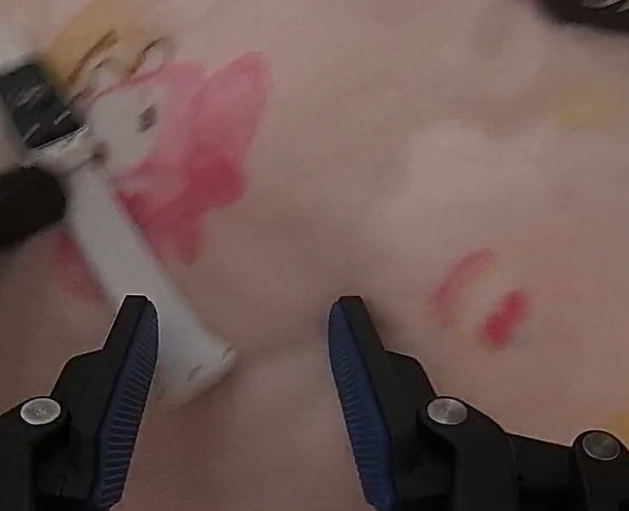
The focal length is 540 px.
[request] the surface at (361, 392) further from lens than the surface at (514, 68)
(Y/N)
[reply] N
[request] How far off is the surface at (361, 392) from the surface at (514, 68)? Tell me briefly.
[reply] Roughly 9.8 cm in a straight line.
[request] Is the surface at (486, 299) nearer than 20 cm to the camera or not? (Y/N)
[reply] Y
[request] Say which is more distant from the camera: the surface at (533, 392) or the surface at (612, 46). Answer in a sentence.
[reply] The farther one is the surface at (612, 46).
